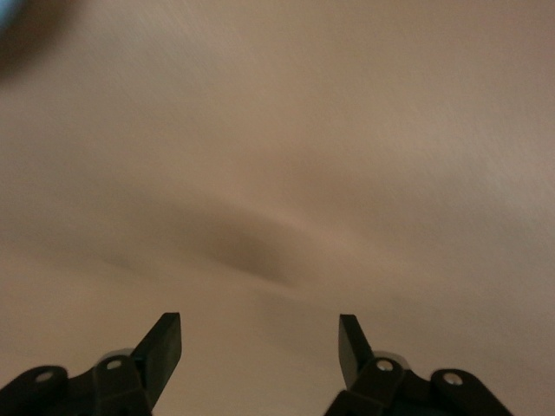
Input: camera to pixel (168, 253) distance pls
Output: Close to 203 mm.
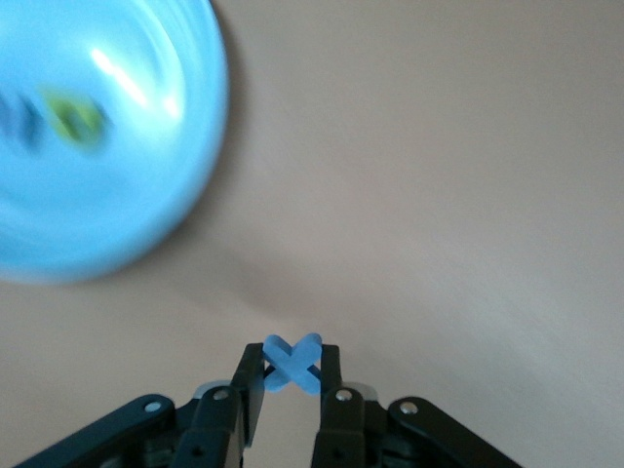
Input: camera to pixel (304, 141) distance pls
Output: Close to 209 mm.
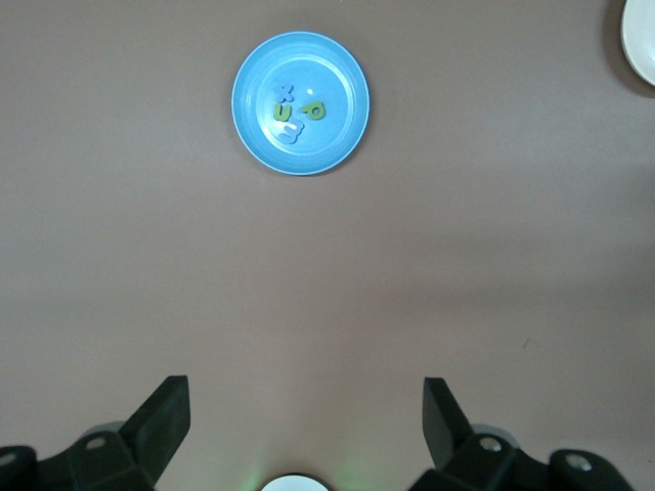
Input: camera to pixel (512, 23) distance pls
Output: Close to 563 mm.
